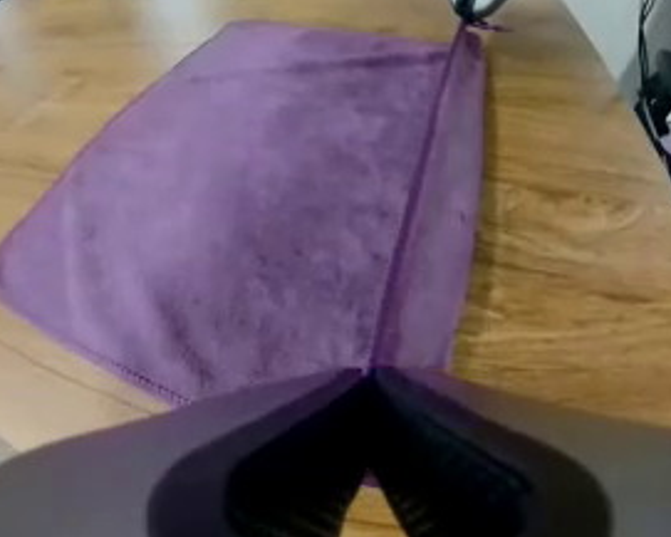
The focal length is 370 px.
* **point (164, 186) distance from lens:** 196 millimeters
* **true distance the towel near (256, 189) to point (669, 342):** 215 millimeters
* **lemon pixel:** no lemon visible
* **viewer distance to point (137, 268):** 170 millimeters
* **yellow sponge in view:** no
